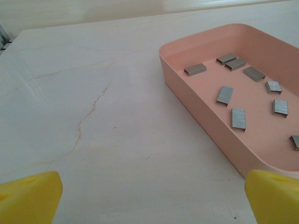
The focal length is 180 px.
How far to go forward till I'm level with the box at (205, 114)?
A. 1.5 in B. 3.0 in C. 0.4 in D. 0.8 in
B
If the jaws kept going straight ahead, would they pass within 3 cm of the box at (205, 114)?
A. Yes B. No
B
